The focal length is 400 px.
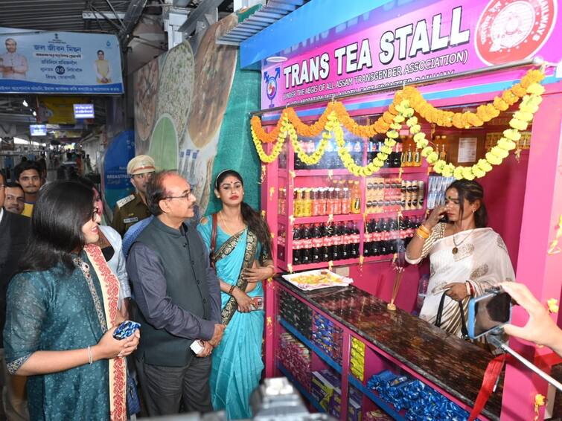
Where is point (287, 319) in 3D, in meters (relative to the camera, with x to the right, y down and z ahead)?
(0.06, 0.97, 3.53)

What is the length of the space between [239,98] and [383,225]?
195 cm

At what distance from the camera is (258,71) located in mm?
3957

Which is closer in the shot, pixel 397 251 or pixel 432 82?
pixel 432 82

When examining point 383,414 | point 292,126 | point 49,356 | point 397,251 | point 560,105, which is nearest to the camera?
point 560,105

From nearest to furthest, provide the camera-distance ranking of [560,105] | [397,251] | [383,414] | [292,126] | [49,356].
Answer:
1. [560,105]
2. [49,356]
3. [383,414]
4. [292,126]
5. [397,251]

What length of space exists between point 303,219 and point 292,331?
1.00 m

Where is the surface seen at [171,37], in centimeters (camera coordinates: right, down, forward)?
(-176, -278, 637)

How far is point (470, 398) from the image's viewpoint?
1.84m

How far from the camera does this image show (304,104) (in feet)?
9.30

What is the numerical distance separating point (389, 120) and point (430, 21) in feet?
1.65

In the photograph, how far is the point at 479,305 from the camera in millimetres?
1092

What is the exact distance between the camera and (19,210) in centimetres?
382

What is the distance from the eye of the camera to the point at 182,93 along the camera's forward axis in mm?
5477

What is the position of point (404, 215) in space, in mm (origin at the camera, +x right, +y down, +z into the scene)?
(1322, 52, 4242)

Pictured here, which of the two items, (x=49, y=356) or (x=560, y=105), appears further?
(x=49, y=356)

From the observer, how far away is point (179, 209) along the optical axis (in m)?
2.40

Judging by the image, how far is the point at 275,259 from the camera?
377 centimetres

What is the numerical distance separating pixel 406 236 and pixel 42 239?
346 centimetres

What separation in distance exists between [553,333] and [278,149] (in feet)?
8.12

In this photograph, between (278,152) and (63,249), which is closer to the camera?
(63,249)

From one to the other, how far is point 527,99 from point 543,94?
85 mm

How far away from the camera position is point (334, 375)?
3.11 meters
